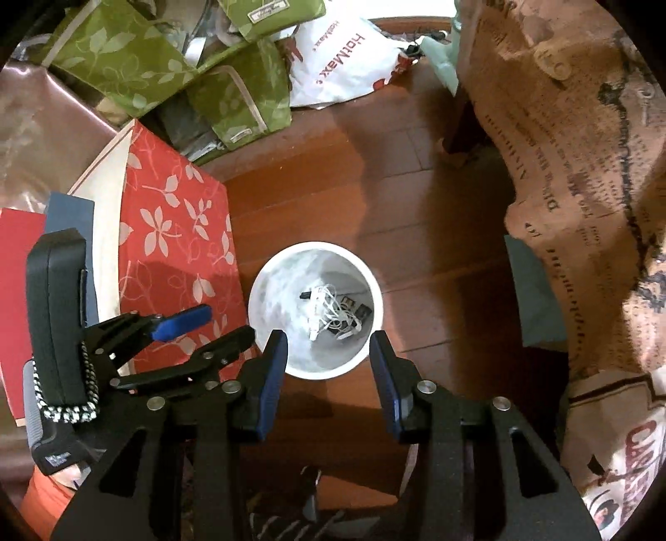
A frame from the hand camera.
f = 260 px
[INFO] front-most of the surface at (495,100), the surface at (354,311): the surface at (495,100)
[INFO] deeper of the surface at (475,423) and the surface at (347,66): the surface at (347,66)
[INFO] estimated depth of the surface at (295,438): 503 mm
